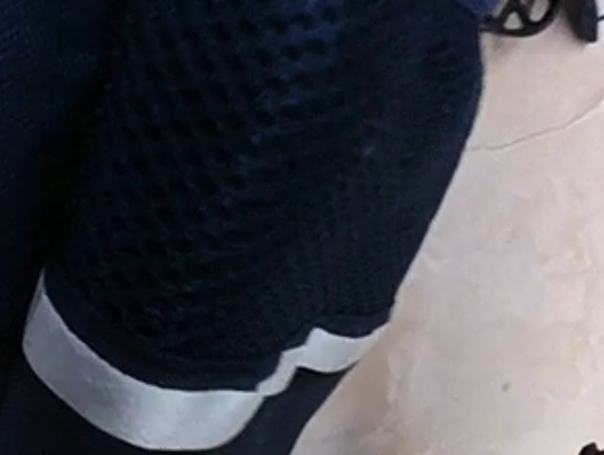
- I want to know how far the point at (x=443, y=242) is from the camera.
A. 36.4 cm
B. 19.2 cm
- B
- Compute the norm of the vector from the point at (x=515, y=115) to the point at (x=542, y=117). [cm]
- 0.8 cm.
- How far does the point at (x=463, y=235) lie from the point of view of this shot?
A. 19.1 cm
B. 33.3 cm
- A
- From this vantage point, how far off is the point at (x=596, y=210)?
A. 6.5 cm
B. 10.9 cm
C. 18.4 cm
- C
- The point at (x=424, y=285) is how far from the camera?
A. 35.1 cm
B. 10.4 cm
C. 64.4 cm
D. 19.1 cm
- D
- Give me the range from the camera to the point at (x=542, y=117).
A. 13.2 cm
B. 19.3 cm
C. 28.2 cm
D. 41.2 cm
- B
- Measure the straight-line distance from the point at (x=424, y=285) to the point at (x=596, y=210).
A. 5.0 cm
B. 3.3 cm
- A
